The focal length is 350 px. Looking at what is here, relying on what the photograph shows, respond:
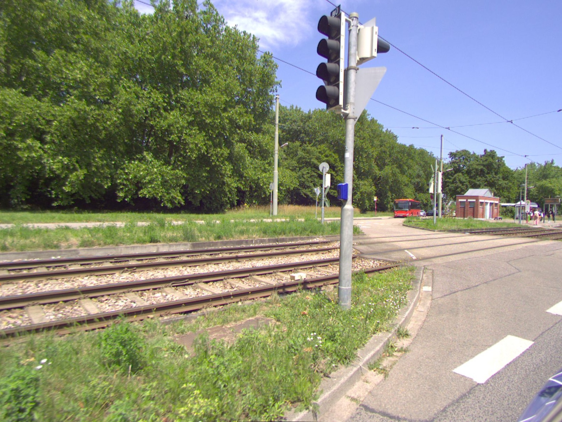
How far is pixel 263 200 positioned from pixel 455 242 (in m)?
28.7

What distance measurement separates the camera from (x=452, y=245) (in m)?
12.9

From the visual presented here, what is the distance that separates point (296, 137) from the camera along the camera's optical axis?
7048 centimetres

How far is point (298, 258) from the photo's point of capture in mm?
9796

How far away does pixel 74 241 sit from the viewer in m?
9.76

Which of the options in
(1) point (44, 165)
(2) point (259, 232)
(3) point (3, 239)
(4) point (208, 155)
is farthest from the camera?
(4) point (208, 155)

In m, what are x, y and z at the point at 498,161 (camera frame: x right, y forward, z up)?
(49.38, 78.92, 10.67)

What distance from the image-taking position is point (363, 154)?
6783 centimetres

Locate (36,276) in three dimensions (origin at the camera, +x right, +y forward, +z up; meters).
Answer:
(-4.36, 6.22, -1.12)

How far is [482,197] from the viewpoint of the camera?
48.0 metres

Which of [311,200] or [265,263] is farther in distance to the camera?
[311,200]

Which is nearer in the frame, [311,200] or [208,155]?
[208,155]

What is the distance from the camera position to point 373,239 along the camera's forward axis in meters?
14.4

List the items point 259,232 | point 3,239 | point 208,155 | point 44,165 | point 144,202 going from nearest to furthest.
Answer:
point 3,239 → point 259,232 → point 44,165 → point 208,155 → point 144,202

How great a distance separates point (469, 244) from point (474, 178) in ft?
249

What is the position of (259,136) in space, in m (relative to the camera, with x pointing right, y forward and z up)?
(-2.57, 42.06, 8.69)

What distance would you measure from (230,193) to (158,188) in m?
9.13

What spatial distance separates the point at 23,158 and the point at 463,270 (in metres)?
25.3

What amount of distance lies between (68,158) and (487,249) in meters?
25.8

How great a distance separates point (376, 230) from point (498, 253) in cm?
882

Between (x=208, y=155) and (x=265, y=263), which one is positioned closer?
(x=265, y=263)

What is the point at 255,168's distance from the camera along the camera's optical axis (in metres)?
39.1

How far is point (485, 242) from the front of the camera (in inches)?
580
